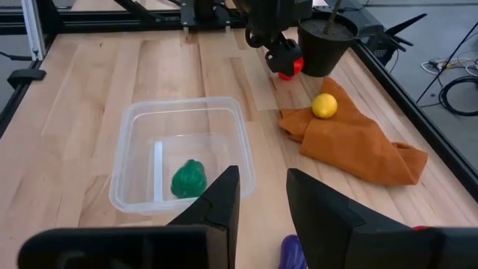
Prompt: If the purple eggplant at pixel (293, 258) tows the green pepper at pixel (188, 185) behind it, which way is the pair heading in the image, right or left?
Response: Right.

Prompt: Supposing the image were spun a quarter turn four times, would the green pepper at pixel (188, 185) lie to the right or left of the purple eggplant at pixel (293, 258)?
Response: Left.

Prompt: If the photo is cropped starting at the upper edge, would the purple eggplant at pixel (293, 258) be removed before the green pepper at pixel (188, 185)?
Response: No.

